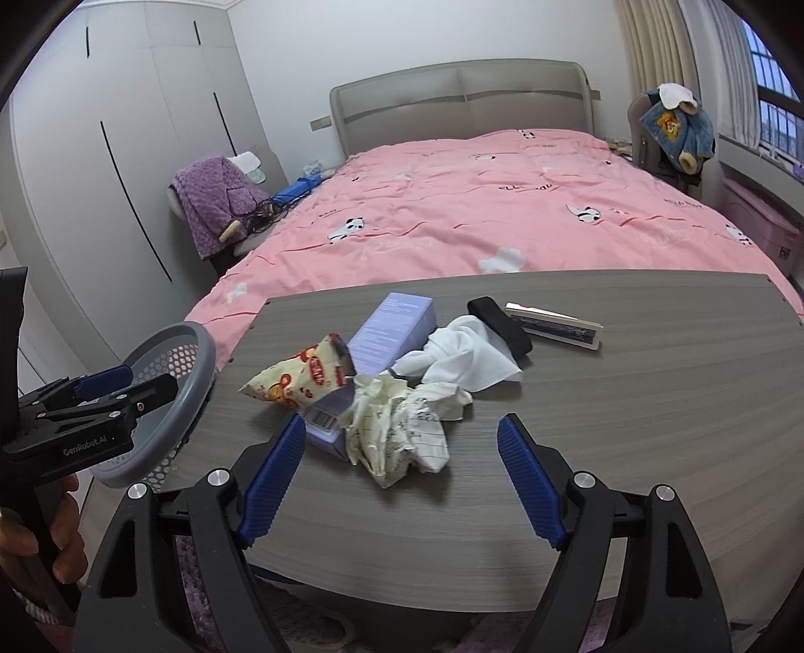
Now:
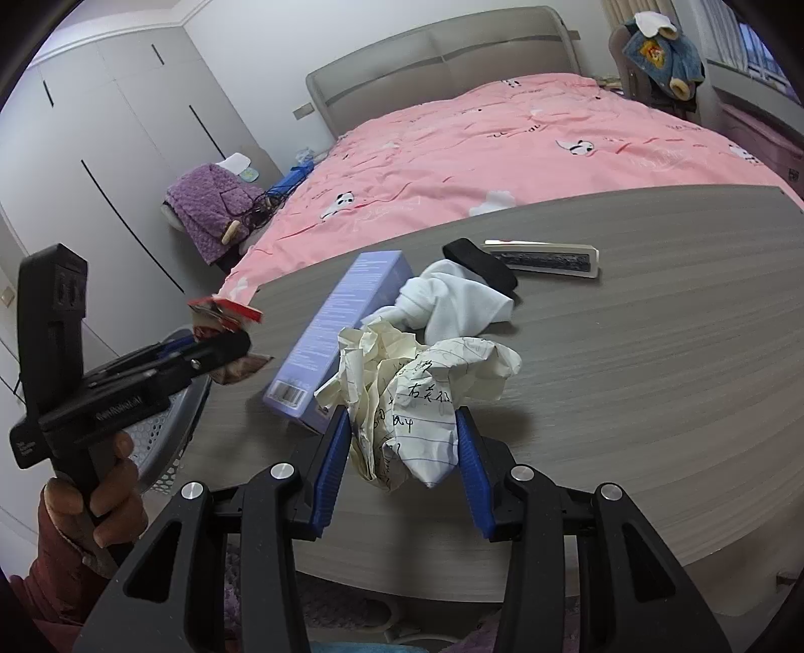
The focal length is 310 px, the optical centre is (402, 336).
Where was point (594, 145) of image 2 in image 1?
[601, 214]
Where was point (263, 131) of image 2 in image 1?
[278, 135]
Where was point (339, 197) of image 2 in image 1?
[349, 221]
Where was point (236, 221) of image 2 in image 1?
[237, 221]
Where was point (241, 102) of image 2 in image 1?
[263, 101]
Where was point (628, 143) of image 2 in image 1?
[633, 217]
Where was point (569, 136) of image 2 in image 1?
[578, 201]
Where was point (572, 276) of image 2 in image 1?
[576, 345]
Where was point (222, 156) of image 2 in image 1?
[234, 152]
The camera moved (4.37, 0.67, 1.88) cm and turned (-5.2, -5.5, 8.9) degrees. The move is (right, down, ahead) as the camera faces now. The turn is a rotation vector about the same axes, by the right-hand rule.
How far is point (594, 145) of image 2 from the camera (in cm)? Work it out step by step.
In image 1: (601, 214)
Lens distortion: too large to triangulate
Depth ≈ 43.6 cm
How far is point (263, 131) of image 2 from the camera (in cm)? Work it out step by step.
In image 1: (278, 135)
Lens distortion: too large to triangulate
Depth ≈ 196.2 cm
